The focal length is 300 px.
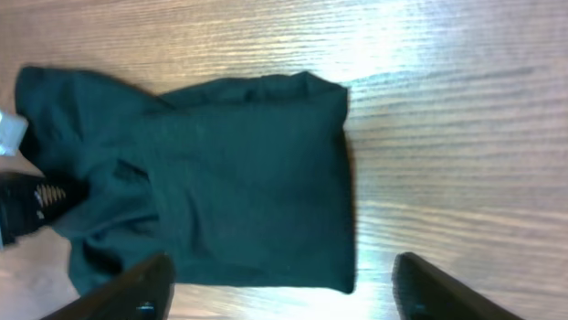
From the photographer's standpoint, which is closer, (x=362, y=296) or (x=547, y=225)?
(x=547, y=225)

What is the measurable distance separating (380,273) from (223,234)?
0.17 metres

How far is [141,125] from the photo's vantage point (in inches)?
12.57

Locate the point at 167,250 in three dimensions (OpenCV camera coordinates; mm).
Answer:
(-138, 108, 351)

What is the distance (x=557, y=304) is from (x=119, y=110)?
0.47 meters

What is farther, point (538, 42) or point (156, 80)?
point (156, 80)

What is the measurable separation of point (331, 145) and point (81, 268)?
1.126 feet

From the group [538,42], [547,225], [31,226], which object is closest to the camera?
[538,42]

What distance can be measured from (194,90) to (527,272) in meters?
0.36

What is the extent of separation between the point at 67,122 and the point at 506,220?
1.521ft

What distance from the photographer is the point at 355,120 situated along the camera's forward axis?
0.28 m

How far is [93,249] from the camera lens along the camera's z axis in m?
0.36

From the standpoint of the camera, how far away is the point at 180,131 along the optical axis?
312mm

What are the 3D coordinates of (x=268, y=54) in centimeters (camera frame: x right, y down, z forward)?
(-1.4, -10.1, 28.4)

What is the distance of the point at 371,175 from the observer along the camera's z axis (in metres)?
0.28

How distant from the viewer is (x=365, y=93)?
0.27 meters

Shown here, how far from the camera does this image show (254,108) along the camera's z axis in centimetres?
29.0

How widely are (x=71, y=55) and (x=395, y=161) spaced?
0.38 metres

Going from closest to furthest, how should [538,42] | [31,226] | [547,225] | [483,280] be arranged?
1. [538,42]
2. [547,225]
3. [483,280]
4. [31,226]

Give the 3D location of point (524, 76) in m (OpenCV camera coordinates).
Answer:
(0.191, -0.066, 0.233)

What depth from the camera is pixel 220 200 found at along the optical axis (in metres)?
0.32

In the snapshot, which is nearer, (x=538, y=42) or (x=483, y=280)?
(x=538, y=42)

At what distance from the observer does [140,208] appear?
346mm
